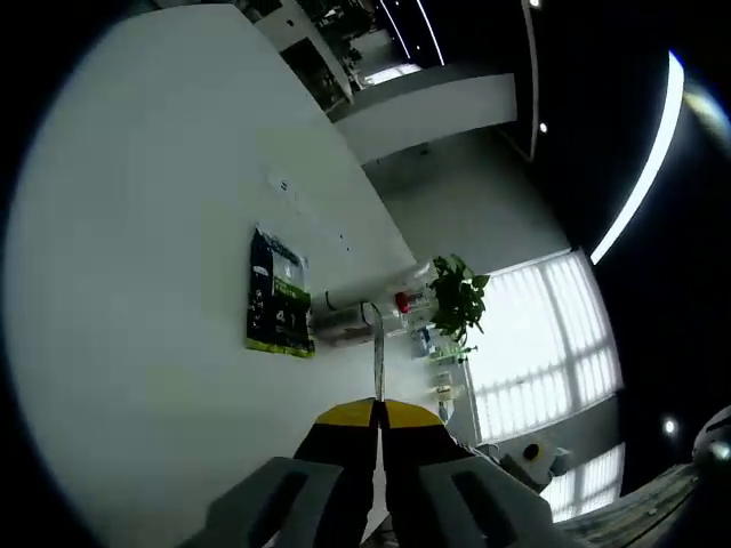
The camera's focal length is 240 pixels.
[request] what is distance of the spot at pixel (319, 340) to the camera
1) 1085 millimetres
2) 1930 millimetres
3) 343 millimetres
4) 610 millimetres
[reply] 3)
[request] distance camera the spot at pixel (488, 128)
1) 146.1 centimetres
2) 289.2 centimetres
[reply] 2)
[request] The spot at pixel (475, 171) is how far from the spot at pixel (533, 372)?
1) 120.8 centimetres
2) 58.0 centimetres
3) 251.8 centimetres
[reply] 3)
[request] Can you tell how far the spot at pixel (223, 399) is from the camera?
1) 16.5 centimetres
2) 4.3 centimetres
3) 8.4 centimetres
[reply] 1)
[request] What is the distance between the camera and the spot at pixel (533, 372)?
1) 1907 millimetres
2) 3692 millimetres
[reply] 1)
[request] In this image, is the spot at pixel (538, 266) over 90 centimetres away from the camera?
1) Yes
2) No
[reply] 1)
